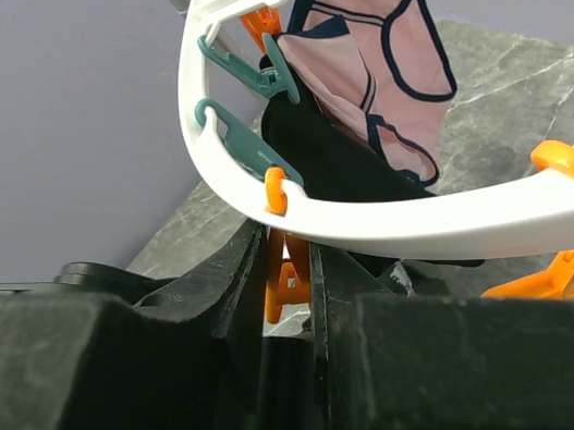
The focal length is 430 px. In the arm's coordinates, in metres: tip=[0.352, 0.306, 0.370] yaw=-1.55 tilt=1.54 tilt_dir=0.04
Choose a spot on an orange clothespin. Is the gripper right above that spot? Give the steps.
Orange clothespin: pixel (287, 273)
Spot straight below the gripper: (289, 221)
Gap right in the picture ~ -0.001 m
Gap up in the picture ~ -0.018 m
Picture right, in the arm's axes = (cos(yaw), sin(yaw)) = (cos(-1.55), sin(-1.55)) = (0.021, -1.000)
Picture up, in the arm's axes = (-sin(yaw), cos(yaw)) = (1.000, 0.021)
Move = gap right * picture right + gap up * picture up = -0.001 * (0.021, -1.000) + (-0.018) * (1.000, 0.021) = (-0.018, 0.001) m
Target = tip + move = (0.352, 0.306) + (-0.018, 0.001) = (0.334, 0.307) m
Length of the move = sqrt((-0.018)**2 + 0.001**2) = 0.018 m
Lined up (within 0.02 m)? 0.018 < 0.02, so yes
